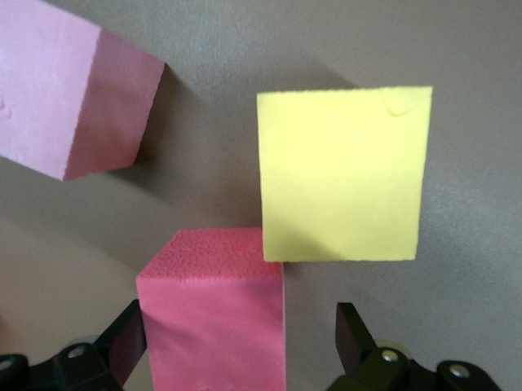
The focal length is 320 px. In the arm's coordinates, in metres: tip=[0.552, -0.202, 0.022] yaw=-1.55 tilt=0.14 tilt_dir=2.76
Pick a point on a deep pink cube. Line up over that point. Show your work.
Deep pink cube: pixel (216, 318)
Going straight down, the gripper lands at: (243, 318)
Offset right in the picture ≈ -0.008 m
Offset up in the picture ≈ 0.018 m
Picture right, in the arm's axes = (cos(yaw), sin(yaw)) = (cos(-1.55), sin(-1.55)) = (0.021, -1.000)
Picture up, in the arm's axes = (-sin(yaw), cos(yaw)) = (1.000, 0.021)
Move = offset right × picture right + offset up × picture up = -0.008 × (0.021, -1.000) + 0.018 × (1.000, 0.021) = (0.018, 0.008) m
Goal = tip + move = (0.552, -0.202) + (0.018, 0.008) = (0.570, -0.194) m
Distance to move = √(0.018² + 0.008²) = 0.01970 m
Lined up to begin with (within 0.02 m)? 0.01970 < 0.02, so yes
